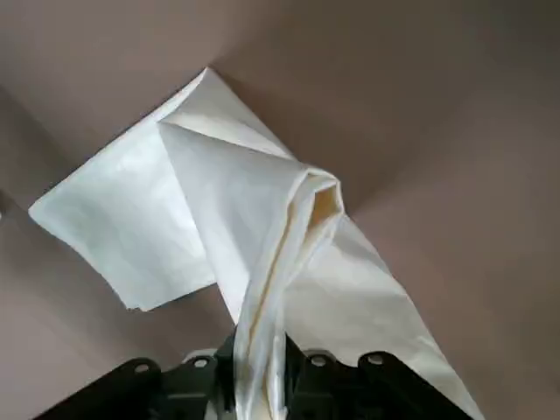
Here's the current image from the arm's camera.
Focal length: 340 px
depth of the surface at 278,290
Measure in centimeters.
Looks like 12.0 cm.
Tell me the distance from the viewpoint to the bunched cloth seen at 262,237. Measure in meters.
It's about 0.119 m away.
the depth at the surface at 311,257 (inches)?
6.5 in or so.
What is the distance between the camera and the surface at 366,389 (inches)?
Looks like 3.7 in.
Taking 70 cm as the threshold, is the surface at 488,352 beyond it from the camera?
no
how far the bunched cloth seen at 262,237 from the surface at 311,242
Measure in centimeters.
About 2.8 cm.
